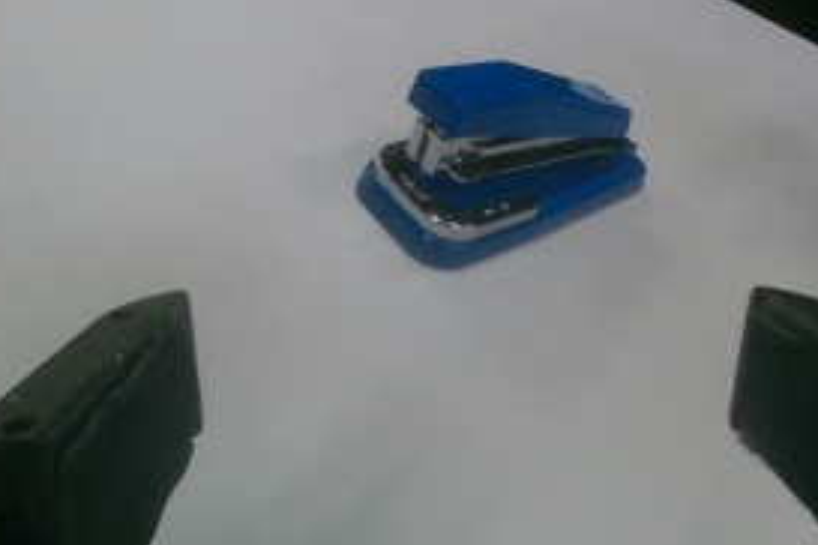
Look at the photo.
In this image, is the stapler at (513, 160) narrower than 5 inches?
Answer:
yes
